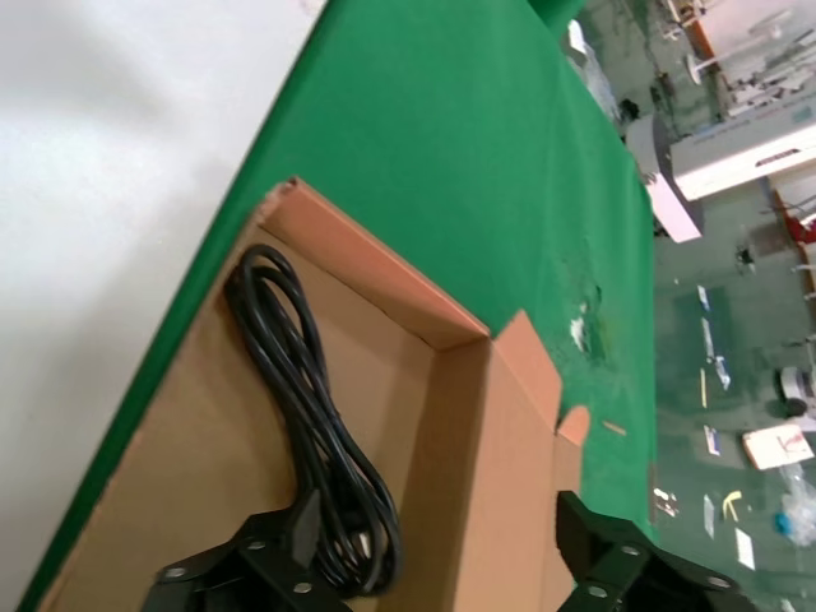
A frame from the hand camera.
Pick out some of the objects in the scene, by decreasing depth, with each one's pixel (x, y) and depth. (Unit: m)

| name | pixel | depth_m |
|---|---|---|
| cardboard box | [786, 444] | 3.344 |
| cardboard box | [459, 423] | 0.339 |
| coiled black cable | [358, 553] | 0.264 |

